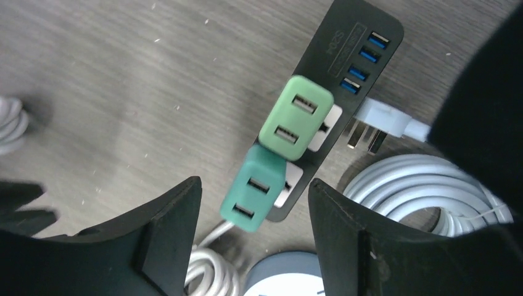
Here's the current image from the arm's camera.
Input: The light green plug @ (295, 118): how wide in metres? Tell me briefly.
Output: Close to 0.025 m.
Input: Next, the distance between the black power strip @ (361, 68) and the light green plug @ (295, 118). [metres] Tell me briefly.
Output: 0.065 m
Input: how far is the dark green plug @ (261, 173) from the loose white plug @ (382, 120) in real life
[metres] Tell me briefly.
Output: Approximately 0.087 m.
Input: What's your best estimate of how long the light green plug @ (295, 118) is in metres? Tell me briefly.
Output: Around 0.040 m, longest side.
